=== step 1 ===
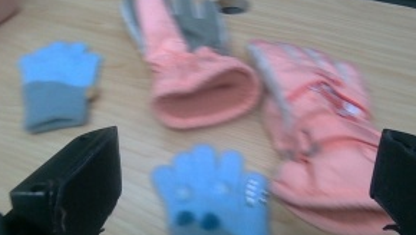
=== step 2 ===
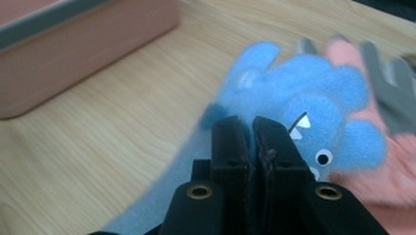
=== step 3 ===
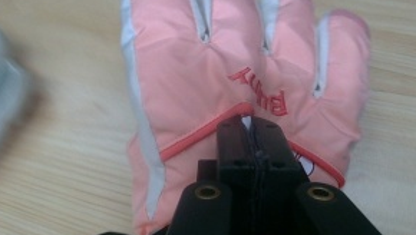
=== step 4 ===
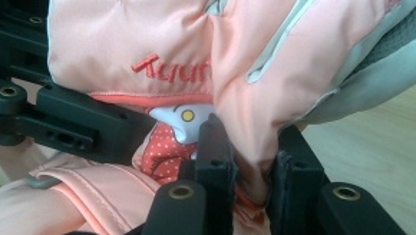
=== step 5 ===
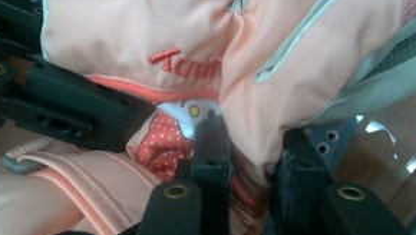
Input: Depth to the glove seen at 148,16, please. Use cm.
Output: around 9.0 cm
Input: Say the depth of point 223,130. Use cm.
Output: around 9.0 cm
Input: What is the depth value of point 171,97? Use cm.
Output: around 10.2 cm
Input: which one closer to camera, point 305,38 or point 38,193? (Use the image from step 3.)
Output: point 305,38
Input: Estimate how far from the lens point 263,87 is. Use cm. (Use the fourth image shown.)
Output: around 8.1 cm
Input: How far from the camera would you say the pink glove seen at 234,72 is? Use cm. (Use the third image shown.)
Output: around 11.9 cm
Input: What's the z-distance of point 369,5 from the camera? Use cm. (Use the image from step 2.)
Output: around 158.0 cm
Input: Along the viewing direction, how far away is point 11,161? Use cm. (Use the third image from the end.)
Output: around 17.4 cm
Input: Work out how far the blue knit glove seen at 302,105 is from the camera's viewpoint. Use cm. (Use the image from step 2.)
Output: around 10.2 cm
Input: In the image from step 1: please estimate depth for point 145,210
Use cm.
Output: around 23.7 cm
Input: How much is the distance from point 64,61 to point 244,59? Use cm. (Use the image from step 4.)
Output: around 5.6 cm
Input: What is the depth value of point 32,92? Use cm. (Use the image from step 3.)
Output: around 19.6 cm
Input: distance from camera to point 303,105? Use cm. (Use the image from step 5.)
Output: around 8.0 cm
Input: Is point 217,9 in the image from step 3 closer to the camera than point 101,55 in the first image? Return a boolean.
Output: true
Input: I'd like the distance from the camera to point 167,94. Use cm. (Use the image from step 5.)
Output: around 10.2 cm
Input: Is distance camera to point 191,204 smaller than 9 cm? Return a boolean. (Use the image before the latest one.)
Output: true
